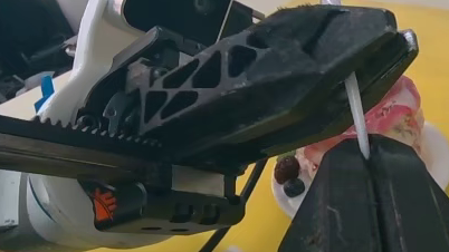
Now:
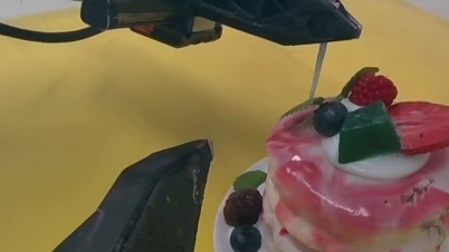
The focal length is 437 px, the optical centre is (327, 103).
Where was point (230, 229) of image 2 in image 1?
[282, 185]
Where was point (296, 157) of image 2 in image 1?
hidden
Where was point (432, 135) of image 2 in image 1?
hidden
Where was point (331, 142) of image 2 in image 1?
hidden
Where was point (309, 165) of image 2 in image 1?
hidden
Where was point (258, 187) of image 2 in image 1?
[294, 156]
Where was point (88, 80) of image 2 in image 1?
hidden
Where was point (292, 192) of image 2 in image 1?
hidden
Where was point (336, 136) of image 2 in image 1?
hidden
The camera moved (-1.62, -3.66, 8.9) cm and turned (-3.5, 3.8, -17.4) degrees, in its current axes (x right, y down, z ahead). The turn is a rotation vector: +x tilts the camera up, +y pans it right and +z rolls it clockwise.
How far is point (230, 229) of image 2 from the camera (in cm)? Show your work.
In image 1: (282, 185)
Lens distortion: small
Without the rotation = (282, 185) rotated by (3.5, -3.8, 17.4) degrees = (235, 137)
Disparity in y = 137 - 229 = -92 px
Pixels from centre = 137 - 103 = 34 px
Depth = (focal length * move down - pixels from centre * move ahead) / disparity = (437 * (-3.66) - 34 * 8.9) / (-92) = (-1599.42 - 302.6) / (-92) = -1902.02 / (-92) = 20.7 cm
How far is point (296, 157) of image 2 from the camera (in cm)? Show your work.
In image 1: hidden, so can't triangulate
Estimated depth ~ 16.9 cm
